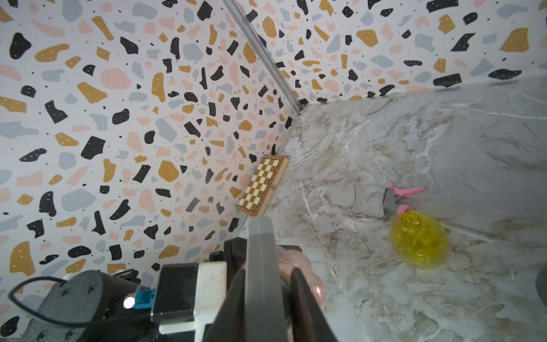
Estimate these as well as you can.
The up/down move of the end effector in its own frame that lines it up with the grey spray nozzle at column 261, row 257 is 0.019 m up.
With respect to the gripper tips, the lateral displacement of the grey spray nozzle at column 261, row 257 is 0.004 m to the left.
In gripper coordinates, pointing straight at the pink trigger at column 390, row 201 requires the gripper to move down.
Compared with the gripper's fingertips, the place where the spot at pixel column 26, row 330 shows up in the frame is lower.
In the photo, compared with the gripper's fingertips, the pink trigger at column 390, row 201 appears higher.
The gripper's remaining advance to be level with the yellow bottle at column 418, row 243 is 0.164 m.
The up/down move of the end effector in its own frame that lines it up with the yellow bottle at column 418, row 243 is 0.146 m down.
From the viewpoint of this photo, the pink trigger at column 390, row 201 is 0.442 m away.
